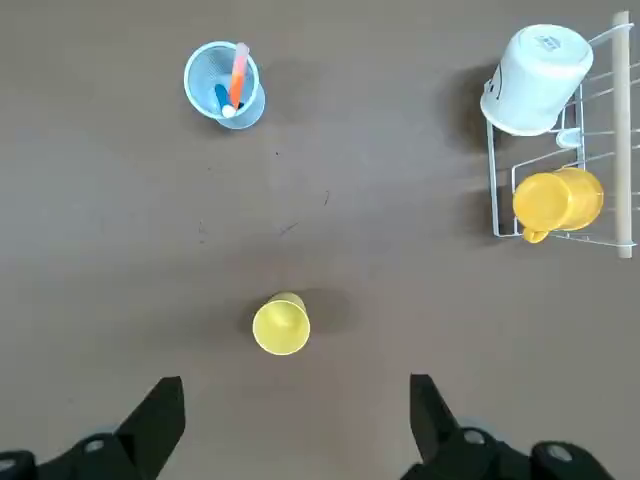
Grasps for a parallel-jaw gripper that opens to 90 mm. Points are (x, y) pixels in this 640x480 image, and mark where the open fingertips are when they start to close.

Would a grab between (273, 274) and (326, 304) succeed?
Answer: No

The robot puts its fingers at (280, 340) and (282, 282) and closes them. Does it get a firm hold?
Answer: No

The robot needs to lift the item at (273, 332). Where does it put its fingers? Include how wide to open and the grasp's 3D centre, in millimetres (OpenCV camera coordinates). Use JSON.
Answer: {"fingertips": [[257, 304], [314, 321]], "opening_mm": 90, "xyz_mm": [-53, 107, 579]}

